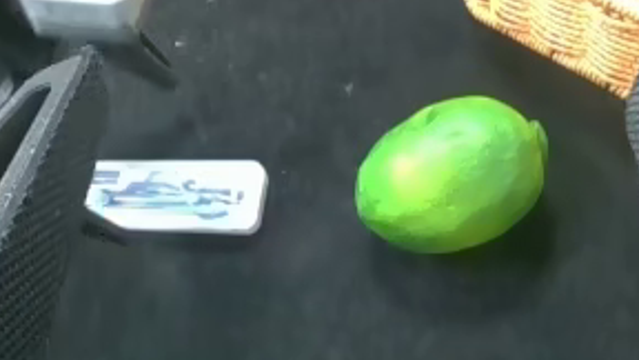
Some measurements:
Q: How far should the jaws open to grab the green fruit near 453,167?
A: Maybe 82 millimeters.
